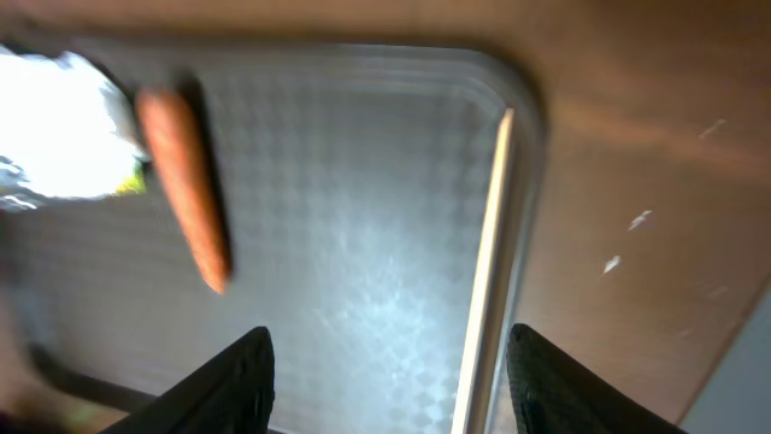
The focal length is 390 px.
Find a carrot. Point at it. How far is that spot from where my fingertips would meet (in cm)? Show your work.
Where the fingertips would meet: pixel (381, 358), depth ≈ 9.5 cm
Carrot: pixel (166, 119), depth ≈ 22.6 cm
Forward = object depth - fingertip depth = 22.6 - 9.5 = 13.1 cm
Right of the fingertips ≈ -12.5 cm
Down from the fingertips ≈ -9.0 cm
Total distance = √(forward² + right² + down²) = √(13.1² + (-12.5)² + (-9.0)²) = 20.2 cm
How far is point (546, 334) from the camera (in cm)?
23.4
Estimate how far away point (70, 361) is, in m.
0.356
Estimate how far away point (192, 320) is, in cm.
30.2
